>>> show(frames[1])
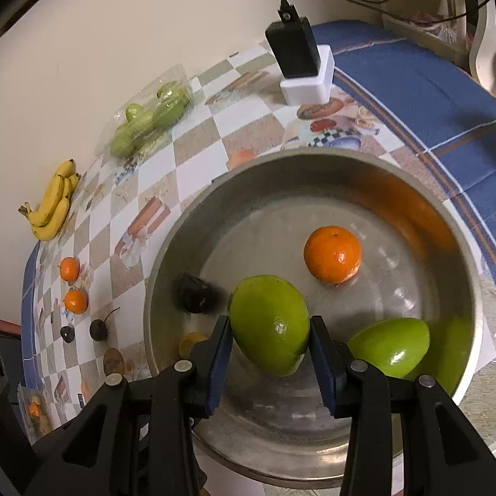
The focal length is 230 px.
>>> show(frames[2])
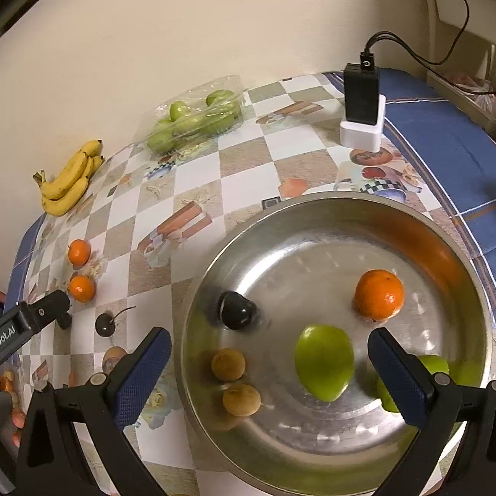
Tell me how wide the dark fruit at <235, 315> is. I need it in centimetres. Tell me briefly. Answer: For the dark fruit at <235, 315>, the width is 3.0 cm.
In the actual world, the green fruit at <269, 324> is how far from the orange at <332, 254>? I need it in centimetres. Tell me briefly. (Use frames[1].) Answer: The distance separating the green fruit at <269, 324> and the orange at <332, 254> is roughly 5.8 cm.
